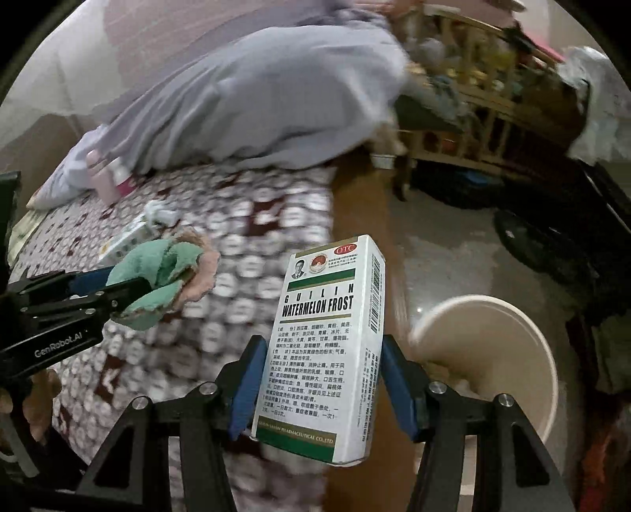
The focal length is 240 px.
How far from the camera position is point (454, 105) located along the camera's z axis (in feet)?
1.766

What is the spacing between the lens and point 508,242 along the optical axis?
2.470ft

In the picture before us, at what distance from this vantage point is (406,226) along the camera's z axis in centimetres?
86.0

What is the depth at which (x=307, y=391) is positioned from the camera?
89 mm

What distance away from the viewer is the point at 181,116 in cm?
27.0

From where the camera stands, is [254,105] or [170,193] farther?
[170,193]

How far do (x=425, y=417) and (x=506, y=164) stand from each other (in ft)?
3.581

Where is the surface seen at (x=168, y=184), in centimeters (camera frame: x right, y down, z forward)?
(-30.8, -19.8, 40.9)

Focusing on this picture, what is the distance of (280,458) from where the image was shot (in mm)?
131

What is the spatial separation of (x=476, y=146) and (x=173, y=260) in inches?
40.20

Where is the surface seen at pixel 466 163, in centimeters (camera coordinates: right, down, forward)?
(58.4, -45.6, 74.5)

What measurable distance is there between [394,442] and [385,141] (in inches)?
14.11

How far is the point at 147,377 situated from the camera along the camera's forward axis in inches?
6.76

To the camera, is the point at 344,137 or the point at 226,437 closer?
the point at 226,437

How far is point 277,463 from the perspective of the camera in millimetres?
129

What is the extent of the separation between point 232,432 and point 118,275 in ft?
0.479

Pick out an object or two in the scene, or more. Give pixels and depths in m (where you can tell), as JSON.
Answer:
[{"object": "pink bottle", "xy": [101, 177]}, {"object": "cream round bin", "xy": [485, 355], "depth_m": 0.338}]

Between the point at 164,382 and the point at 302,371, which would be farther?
the point at 164,382
